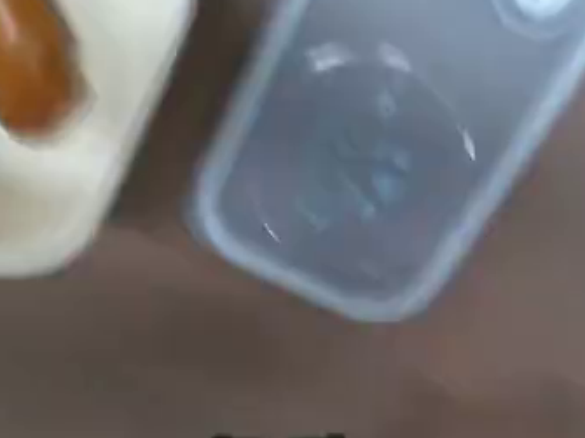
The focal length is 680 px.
Given 100 mm, is the point at <140, 37> nearer the camera than that? Yes or no?
no

Tell me how much more distant the point at <175, 431> is than the point at <582, 210>.
~52 mm

If I'm looking through this camera, how far away is the point at <138, 355>?
~321 mm

Say which is nearer to the lens: the point at <521, 175> or the point at <428, 416>.
the point at <521, 175>

Camera-to-point at <435, 267> range?
~296 mm

